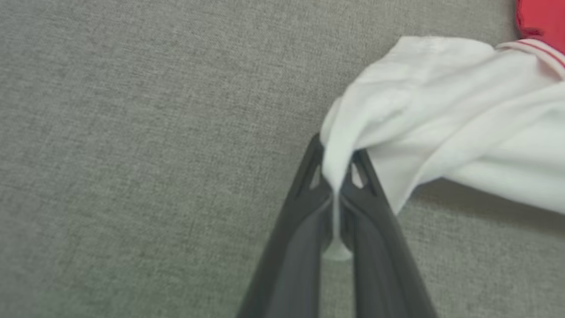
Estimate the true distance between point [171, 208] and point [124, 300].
2.9 cm.
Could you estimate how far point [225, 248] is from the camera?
12.1 cm.
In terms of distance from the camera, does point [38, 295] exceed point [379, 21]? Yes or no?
No.
